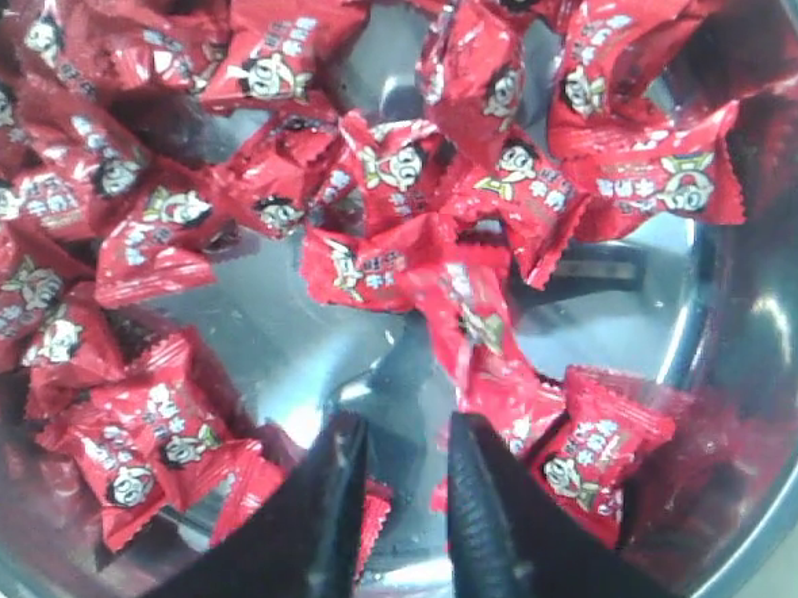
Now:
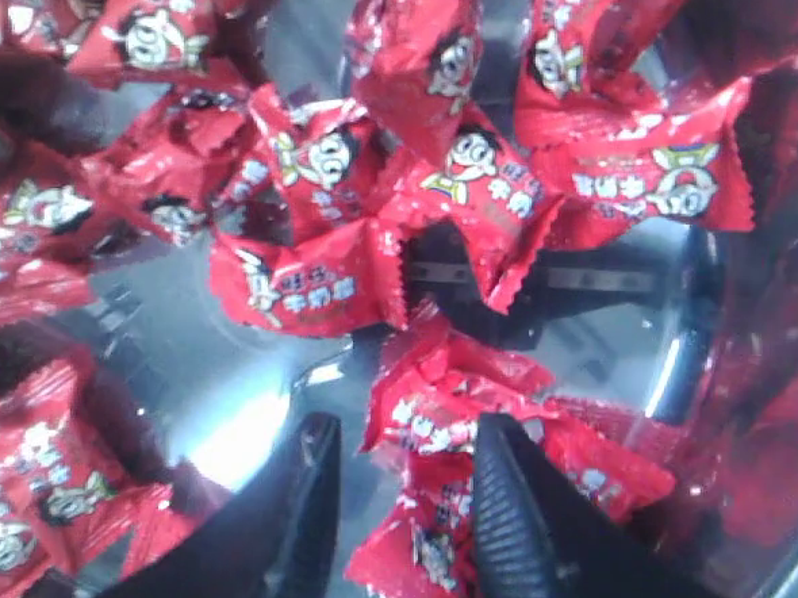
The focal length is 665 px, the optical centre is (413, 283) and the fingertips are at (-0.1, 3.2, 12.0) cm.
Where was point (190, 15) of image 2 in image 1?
[297, 57]
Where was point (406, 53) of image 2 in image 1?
[467, 83]
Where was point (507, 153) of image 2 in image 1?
[544, 161]
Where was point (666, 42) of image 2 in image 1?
[671, 74]
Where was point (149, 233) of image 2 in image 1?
[252, 230]
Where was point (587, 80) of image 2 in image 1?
[608, 104]
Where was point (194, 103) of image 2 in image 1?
[290, 126]
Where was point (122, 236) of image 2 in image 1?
[226, 235]
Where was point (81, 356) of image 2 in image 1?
[192, 332]
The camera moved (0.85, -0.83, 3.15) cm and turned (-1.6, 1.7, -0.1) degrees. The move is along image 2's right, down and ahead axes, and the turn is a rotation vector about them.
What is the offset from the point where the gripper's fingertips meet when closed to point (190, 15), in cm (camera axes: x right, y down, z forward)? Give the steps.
Same point in image 1: (297, 57)
Lens distortion: small
Without the rotation = (297, 57) rotated by (1.6, -1.7, 0.1) degrees = (276, 35)
Disparity in x = 276 - 190 = 86 px
Pixels from centre = 276 - 413 = -137 px
Depth = (focal length * move right - pixels from centre * move ahead) / disparity = (665 * 0.85 - (-137) * 3.15) / 86 = (565.25 - (-431.55)) / 86 = 996.8 / 86 = 11.6 cm
Right of the camera = (x - centre x) * depth / focal length = (190 - 413) * 11.6 / 665 = -3.9 cm
Down from the camera = (y - centre y) * depth / focal length = (15 - 283) * 11.6 / 665 = -4.7 cm
Offset = (right, down, depth) - fingertips = (-3.9, -4.7, 11.6) - (-0.1, 3.2, 12.0) = (-3.8, -7.9, -0.4) cm
Would closing now pinch that exact spot? no
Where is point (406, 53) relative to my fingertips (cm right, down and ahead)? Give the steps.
Same point in image 1: (467, 83)
Lens distortion: small
Without the rotation = (467, 83) rotated by (1.6, -1.7, 0.1) degrees = (448, 63)
Disparity in x = 448 - 406 = 42 px
Pixels from centre = 448 - 413 = 35 px
Depth = (focal length * move right - pixels from centre * move ahead) / disparity = (665 * 0.85 - 35 * 3.15) / 42 = (565.25 - 110.25) / 42 = 455 / 42 = 10.8 cm
Right of the camera = (x - centre x) * depth / focal length = (406 - 413) * 10.8 / 665 = -0.1 cm
Down from the camera = (y - centre y) * depth / focal length = (53 - 283) * 10.8 / 665 = -3.7 cm
Offset = (right, down, depth) - fingertips = (-0.1, -3.7, 10.8) - (-0.1, 3.2, 12.0) = (0.0, -6.9, -1.2) cm
Would closing now pinch that exact spot? no
